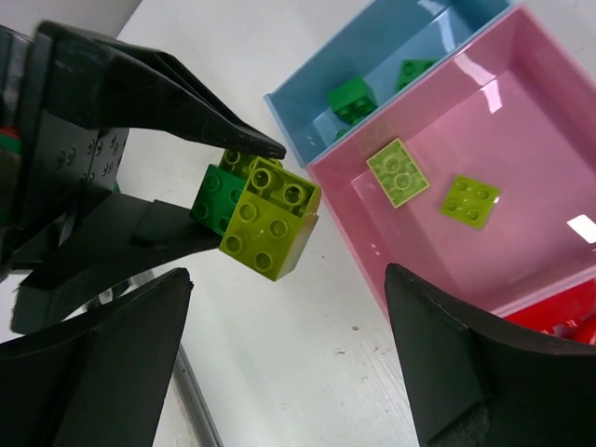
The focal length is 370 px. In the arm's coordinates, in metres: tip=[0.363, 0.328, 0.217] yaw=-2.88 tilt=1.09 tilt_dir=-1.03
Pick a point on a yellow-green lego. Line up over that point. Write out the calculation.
Yellow-green lego: at (274, 218)
Where the gripper would land: (370, 275)
Offset right in the picture ≈ -0.010 m
Offset up in the picture ≈ 0.024 m
Picture right, in the arm's axes = (cos(yaw), sin(yaw)) = (cos(-2.88), sin(-2.88)) = (-0.966, -0.259)
Picture up, in the arm's axes = (-sin(yaw), cos(yaw)) = (0.259, -0.966)
Move = offset right · picture right + offset up · picture up = -0.010 · (-0.966, -0.259) + 0.024 · (0.259, -0.966) = (0.016, -0.021) m
New position = tip + move = (0.363, 0.328) + (0.016, -0.021) = (0.379, 0.307) m
Distance to move = √(0.016² + (-0.021)²) = 0.026 m
Lined up to begin with (within 0.02 m)? 0.026 ≥ 0.02, so no
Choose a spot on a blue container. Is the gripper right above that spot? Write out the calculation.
Blue container: at (394, 32)
Where the gripper would land: (370, 275)
Offset right in the picture ≈ 0.017 m
Offset up in the picture ≈ 0.193 m
Picture right, in the arm's axes = (cos(yaw), sin(yaw)) = (cos(-2.88), sin(-2.88)) = (-0.966, -0.259)
Picture up, in the arm's axes = (-sin(yaw), cos(yaw)) = (0.259, -0.966)
Move = offset right · picture right + offset up · picture up = 0.017 · (-0.966, -0.259) + 0.193 · (0.259, -0.966) = (0.034, -0.191) m
New position = tip + move = (0.363, 0.328) + (0.034, -0.191) = (0.397, 0.137) m
Distance to move = √(0.034² + (-0.191)²) = 0.194 m
Lined up (within 0.02 m)? 0.194 ≥ 0.02, so no
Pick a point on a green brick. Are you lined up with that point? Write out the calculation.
Green brick: at (402, 181)
Where the gripper would land: (370, 275)
Offset right in the picture ≈ 0.013 m
Offset up in the picture ≈ 0.073 m
Picture right, in the arm's axes = (cos(yaw), sin(yaw)) = (cos(-2.88), sin(-2.88)) = (-0.966, -0.259)
Picture up, in the arm's axes = (-sin(yaw), cos(yaw)) = (0.259, -0.966)
Move = offset right · picture right + offset up · picture up = 0.013 · (-0.966, -0.259) + 0.073 · (0.259, -0.966) = (0.006, -0.074) m
New position = tip + move = (0.363, 0.328) + (0.006, -0.074) = (0.369, 0.254) m
Distance to move = √(0.006² + (-0.074)²) = 0.074 m
Lined up (within 0.02 m)? 0.074 ≥ 0.02, so no
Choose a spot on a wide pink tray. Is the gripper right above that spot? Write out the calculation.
Wide pink tray: at (501, 116)
Where the gripper would land: (370, 275)
Offset right in the picture ≈ 0.086 m
Offset up in the picture ≈ 0.116 m
Picture right, in the arm's axes = (cos(yaw), sin(yaw)) = (cos(-2.88), sin(-2.88)) = (-0.966, -0.259)
Picture up, in the arm's axes = (-sin(yaw), cos(yaw)) = (0.259, -0.966)
Move = offset right · picture right + offset up · picture up = 0.086 · (-0.966, -0.259) + 0.116 · (0.259, -0.966) = (-0.053, -0.134) m
New position = tip + move = (0.363, 0.328) + (-0.053, -0.134) = (0.310, 0.194) m
Distance to move = √((-0.053)² + (-0.134)²) = 0.144 m
Lined up (within 0.02 m)? 0.144 ≥ 0.02, so no
